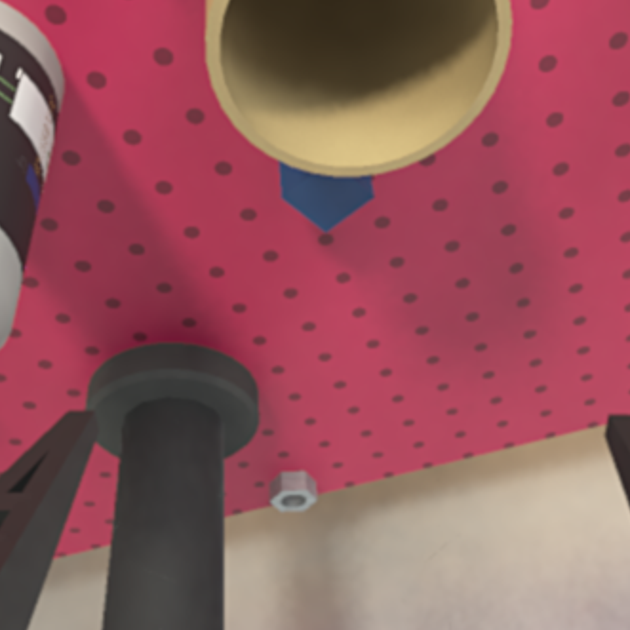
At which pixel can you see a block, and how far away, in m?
[324,195], 0.307 m

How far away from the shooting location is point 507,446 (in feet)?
1.637

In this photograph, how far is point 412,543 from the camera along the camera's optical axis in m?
0.637

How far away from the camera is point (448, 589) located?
60.4cm

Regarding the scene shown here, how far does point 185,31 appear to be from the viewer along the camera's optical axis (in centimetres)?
28.2

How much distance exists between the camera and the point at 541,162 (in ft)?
1.099

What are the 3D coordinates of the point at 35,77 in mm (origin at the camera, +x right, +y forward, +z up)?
(-90, 264, 76)

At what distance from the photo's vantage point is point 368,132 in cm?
22.2

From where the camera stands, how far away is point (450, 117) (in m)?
0.207

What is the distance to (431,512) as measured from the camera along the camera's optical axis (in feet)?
2.126

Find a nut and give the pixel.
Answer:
(292,492)
